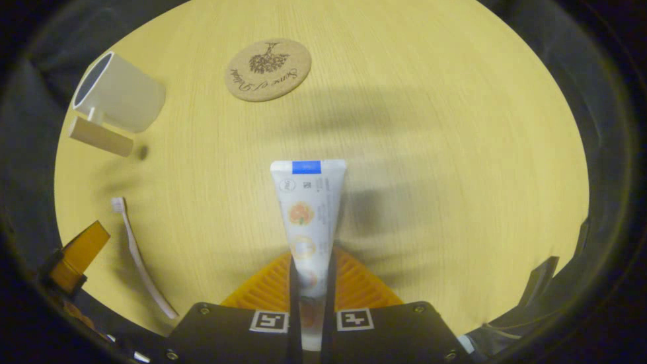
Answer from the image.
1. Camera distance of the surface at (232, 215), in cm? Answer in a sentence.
The estimated depth of the surface at (232, 215) from the camera is 17.1cm.
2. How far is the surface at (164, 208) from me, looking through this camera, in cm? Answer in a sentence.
The estimated depth of the surface at (164, 208) from the camera is 17.6cm.
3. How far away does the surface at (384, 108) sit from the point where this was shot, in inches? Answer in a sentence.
Measured from the camera, the surface at (384, 108) is 6.8in away.
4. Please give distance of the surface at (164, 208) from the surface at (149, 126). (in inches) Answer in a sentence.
In the real scene, the surface at (164, 208) and the surface at (149, 126) are separated by 4.7in, point to point.
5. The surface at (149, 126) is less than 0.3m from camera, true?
Yes
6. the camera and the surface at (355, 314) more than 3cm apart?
Yes
